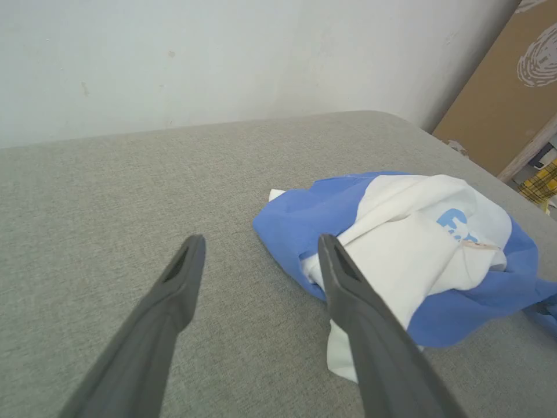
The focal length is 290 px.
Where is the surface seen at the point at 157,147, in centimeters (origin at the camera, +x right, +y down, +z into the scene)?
(-13.7, -6.9, 31.9)

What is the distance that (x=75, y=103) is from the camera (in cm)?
39.0

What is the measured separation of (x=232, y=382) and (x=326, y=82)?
1.994ft

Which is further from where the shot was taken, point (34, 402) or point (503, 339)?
point (503, 339)

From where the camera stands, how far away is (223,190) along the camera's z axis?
27.2 centimetres

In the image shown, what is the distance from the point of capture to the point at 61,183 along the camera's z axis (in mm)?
237

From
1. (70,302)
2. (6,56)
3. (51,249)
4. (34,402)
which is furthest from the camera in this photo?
(6,56)

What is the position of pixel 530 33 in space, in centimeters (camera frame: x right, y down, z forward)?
(62.1, -43.2, 67.6)

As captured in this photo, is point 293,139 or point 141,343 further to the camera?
point 293,139

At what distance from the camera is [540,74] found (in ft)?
2.270

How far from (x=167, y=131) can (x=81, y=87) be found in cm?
15.1

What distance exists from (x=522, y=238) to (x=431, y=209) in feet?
0.296

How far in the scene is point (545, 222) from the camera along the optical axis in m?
0.391

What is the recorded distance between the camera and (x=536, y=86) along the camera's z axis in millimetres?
707

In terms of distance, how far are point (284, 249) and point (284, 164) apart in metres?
0.164

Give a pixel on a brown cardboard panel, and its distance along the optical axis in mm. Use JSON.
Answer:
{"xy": [535, 69], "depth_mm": 695}

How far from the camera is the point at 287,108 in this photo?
615 millimetres

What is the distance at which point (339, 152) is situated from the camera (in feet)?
1.282
